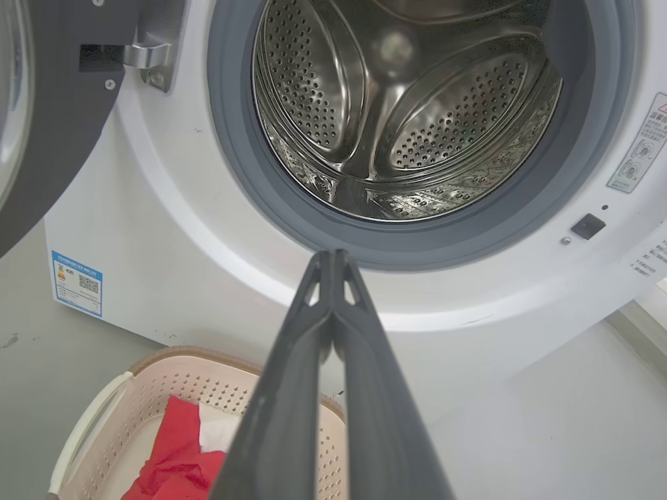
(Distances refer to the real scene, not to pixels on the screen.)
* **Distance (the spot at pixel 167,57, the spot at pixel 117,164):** 11.8 centimeters
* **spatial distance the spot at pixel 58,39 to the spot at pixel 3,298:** 47.4 centimeters
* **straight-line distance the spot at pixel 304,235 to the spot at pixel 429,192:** 38.1 centimeters
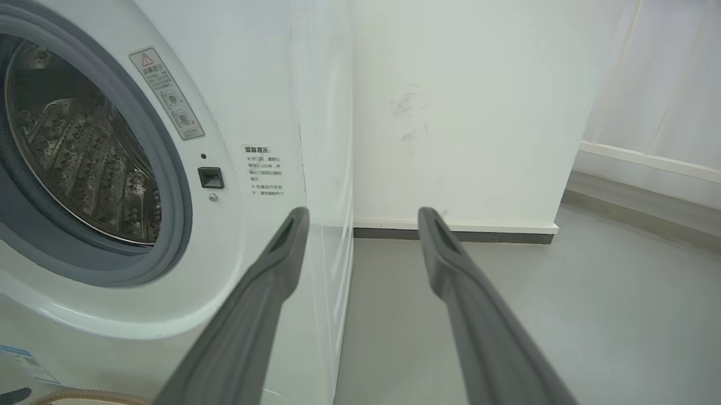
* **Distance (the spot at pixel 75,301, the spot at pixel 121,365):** 12.9 centimeters
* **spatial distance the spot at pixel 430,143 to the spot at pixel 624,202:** 98.0 centimeters
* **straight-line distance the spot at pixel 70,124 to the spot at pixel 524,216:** 122.8 centimeters
